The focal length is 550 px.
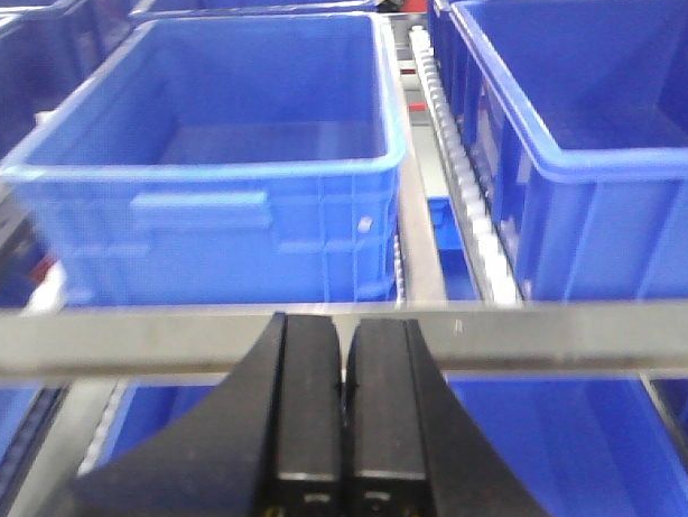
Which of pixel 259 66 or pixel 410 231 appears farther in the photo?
pixel 259 66

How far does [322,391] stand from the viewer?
0.318 feet

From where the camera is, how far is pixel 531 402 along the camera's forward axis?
38.23 inches

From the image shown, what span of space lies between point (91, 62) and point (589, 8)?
0.790 metres

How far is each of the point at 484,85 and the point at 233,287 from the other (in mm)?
370

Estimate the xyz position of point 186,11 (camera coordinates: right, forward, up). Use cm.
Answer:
(-22.7, 78.4, 35.7)

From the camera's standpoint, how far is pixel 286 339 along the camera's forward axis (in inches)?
4.46

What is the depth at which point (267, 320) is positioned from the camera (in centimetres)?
43.9

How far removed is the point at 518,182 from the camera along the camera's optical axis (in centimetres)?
54.2

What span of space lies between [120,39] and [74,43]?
14.3 cm

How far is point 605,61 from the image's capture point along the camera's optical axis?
32.13 inches

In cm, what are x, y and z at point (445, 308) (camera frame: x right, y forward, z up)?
(8.7, 47.9, -4.3)

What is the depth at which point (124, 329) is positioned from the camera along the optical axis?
0.450 m

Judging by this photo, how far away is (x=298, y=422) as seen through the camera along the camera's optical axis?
0.291 feet

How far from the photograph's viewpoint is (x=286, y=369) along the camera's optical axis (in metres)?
0.102

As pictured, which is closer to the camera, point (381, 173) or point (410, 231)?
point (381, 173)

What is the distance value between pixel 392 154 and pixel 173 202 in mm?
180

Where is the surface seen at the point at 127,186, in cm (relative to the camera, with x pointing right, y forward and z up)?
(-17.2, 43.5, 5.7)

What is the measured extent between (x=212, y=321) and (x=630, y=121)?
70.4 cm

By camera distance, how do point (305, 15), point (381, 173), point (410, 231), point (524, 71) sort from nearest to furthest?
1. point (381, 173)
2. point (410, 231)
3. point (305, 15)
4. point (524, 71)

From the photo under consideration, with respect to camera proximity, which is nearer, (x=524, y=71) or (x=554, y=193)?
(x=554, y=193)

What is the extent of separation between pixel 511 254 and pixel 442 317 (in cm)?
15.0

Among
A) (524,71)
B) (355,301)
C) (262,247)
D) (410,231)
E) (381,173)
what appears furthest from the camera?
(524,71)
